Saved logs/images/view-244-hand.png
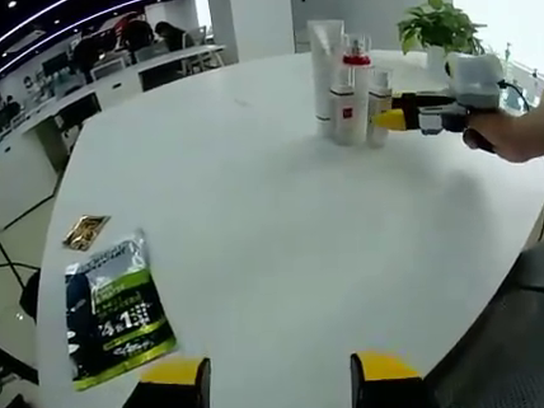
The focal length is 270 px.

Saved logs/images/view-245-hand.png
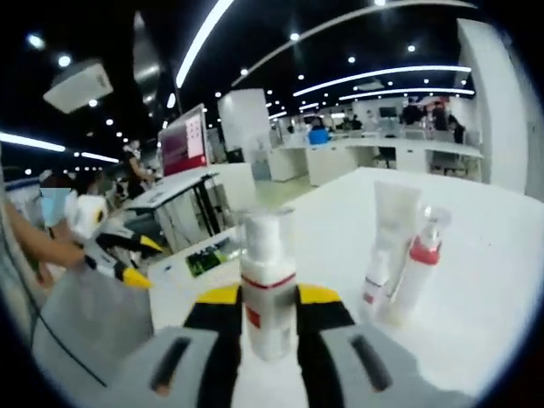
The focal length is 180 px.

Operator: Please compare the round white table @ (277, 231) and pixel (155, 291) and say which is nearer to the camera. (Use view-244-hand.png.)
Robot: Pixel (155, 291) is closer.
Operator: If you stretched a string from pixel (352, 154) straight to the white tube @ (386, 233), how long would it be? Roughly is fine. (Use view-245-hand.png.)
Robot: Straight line: 2648 mm.
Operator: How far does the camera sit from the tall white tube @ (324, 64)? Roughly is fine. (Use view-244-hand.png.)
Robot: Close to 331 mm.
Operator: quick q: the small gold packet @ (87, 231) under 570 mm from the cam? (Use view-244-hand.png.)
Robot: Yes.
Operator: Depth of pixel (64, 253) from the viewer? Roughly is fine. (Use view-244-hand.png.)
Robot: Looks like 274 mm.
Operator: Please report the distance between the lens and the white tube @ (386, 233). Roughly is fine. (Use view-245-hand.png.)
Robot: Somewhere near 176 mm.
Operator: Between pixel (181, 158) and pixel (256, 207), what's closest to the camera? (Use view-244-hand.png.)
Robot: Pixel (256, 207) is nearer the lens.
